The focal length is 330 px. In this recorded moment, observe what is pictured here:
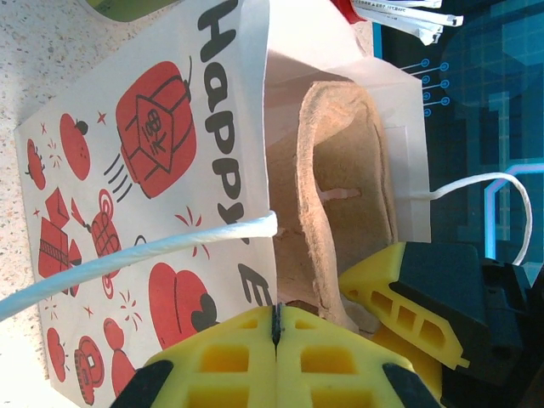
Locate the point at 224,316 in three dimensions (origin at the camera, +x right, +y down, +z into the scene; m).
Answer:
(-0.016, 0.039, 0.115)

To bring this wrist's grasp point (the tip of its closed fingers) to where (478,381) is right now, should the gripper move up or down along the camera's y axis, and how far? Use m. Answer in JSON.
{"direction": "down", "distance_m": 0.042}

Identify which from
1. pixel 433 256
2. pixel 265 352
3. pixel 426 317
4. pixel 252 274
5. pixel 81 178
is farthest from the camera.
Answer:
pixel 81 178

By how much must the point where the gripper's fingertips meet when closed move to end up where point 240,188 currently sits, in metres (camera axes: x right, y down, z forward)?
(-0.011, -0.039, 0.009)

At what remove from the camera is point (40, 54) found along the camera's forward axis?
10.45 inches

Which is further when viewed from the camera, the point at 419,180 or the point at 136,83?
the point at 419,180

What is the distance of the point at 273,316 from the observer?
8.2cm

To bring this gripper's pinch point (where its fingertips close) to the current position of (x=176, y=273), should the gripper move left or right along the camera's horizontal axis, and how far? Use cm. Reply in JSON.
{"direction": "left", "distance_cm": 3.9}

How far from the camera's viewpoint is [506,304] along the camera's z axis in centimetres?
13.2

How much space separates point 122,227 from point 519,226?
75.2cm

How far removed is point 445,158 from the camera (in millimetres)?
728

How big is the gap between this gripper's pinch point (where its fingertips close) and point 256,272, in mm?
16

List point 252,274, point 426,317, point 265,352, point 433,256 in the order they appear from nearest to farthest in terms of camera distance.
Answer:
point 265,352 < point 252,274 < point 426,317 < point 433,256

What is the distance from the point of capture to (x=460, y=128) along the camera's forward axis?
27.75 inches

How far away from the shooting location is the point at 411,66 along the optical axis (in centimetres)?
75.7

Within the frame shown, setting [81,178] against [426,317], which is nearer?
[426,317]

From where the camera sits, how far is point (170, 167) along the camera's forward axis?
12.5 centimetres

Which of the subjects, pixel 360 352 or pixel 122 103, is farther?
pixel 122 103

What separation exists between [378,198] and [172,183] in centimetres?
10.8

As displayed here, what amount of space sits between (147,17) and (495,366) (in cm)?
38.9

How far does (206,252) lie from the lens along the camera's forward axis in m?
0.115

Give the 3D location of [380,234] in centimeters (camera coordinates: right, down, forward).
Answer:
(5.9, 1.7, 18.0)

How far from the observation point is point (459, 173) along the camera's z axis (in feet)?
2.340

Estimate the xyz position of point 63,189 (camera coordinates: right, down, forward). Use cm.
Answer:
(-12.8, -0.8, 20.1)

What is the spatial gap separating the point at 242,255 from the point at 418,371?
0.348 ft

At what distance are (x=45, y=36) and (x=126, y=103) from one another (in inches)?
7.93

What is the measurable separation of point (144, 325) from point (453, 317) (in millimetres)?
132
